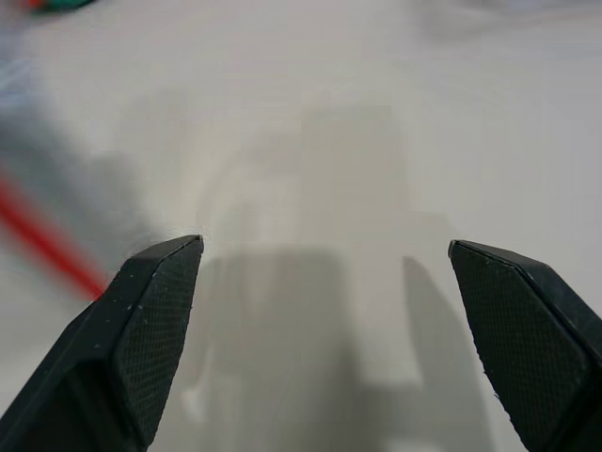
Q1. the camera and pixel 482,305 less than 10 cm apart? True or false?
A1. True

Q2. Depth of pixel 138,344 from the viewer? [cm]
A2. It's 6.4 cm away.

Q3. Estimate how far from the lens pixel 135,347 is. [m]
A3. Approximately 0.063 m.

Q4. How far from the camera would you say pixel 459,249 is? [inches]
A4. Its depth is about 3.9 in.

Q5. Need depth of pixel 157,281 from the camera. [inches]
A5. It's 2.8 in away.

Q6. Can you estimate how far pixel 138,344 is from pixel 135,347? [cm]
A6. The distance is about 0.1 cm.

